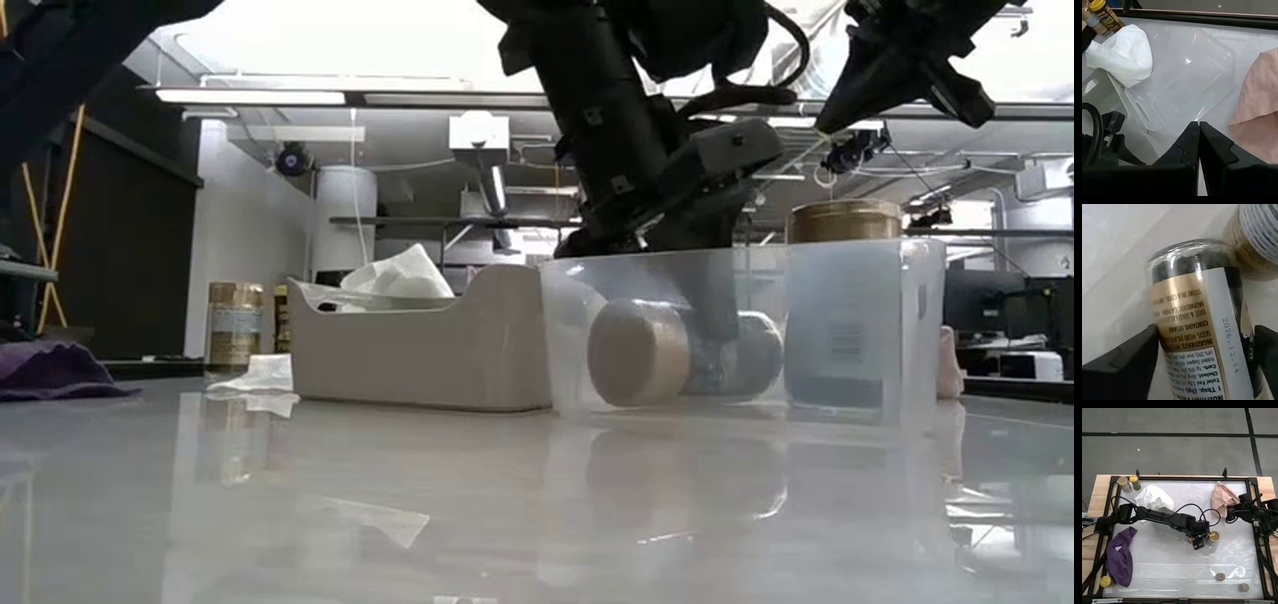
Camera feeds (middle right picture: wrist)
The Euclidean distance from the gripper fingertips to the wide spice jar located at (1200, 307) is 2.8 cm.
